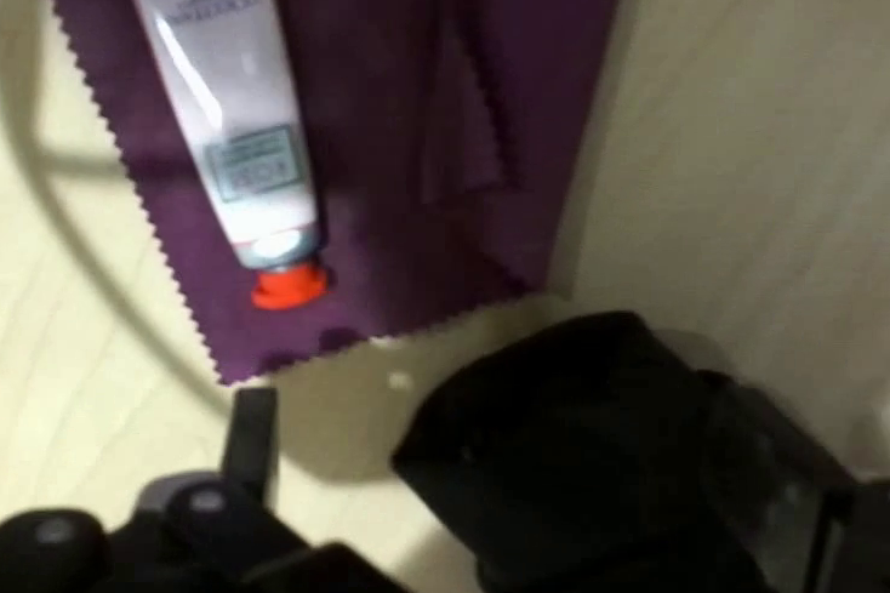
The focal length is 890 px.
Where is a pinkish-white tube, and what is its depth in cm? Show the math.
Position in the image: (227, 97)
Endpoints: (183, 133), (297, 100)
Apparent size = √((297 − 183)² + (133 − 100)²) = 119 px
Physical size ≈ 2.6 cm
Depth = focal length × physical size / apparent size = 890 × 2.6 / 119 = 19.4 cm
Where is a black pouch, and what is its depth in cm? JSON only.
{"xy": [570, 450], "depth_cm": 20.5}
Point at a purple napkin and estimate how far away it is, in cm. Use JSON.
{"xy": [389, 109], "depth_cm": 19.5}
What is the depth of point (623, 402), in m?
0.202
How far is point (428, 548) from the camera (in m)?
0.250
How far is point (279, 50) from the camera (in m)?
0.188
